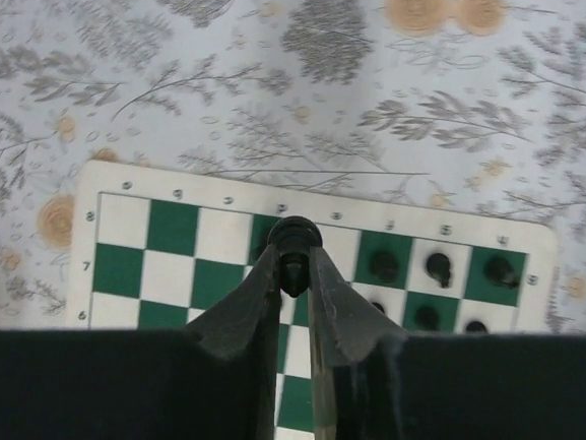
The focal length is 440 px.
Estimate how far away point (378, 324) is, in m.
0.082
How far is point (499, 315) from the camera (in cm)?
29.3
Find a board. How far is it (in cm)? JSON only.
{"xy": [169, 227], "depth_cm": 30.9}
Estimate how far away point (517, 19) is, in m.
0.279
